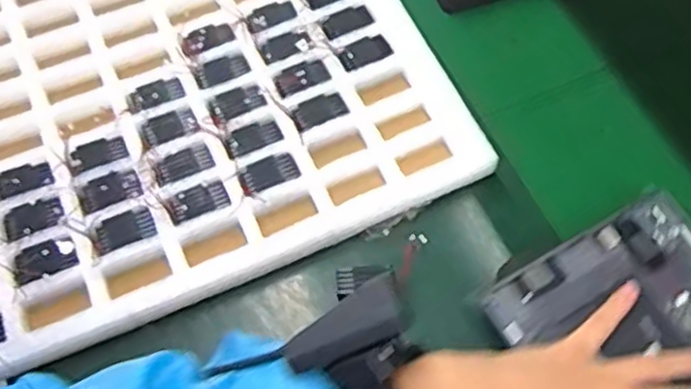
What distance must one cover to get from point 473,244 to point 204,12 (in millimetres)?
291

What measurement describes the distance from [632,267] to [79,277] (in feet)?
1.224

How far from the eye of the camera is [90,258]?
1.580 ft

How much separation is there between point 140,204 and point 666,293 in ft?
1.198

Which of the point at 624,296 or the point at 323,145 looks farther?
the point at 323,145

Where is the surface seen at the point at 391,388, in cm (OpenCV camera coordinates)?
(2.4, 10.0, 36.0)

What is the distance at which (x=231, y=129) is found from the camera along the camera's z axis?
20.66 inches

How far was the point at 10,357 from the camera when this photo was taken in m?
0.453

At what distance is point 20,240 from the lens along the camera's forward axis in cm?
48.8

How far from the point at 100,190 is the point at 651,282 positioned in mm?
386

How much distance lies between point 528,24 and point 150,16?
0.318m

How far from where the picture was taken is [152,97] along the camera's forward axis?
542 mm

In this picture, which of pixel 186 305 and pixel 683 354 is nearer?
pixel 683 354

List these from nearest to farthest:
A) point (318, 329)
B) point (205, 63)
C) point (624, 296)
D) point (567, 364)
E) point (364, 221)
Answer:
point (318, 329), point (567, 364), point (624, 296), point (364, 221), point (205, 63)

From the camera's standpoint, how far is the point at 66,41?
0.576 meters

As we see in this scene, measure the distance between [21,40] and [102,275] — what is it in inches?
8.75

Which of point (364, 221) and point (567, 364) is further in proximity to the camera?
point (364, 221)

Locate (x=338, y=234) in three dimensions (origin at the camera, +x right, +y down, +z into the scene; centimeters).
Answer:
(-0.5, 2.8, 49.8)

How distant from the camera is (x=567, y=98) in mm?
579

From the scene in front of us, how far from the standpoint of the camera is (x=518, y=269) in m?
0.465

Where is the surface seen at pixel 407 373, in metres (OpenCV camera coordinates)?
(0.033, 0.096, 0.374)

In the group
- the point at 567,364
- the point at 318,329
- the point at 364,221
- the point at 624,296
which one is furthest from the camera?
the point at 364,221

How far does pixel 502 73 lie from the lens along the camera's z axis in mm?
592
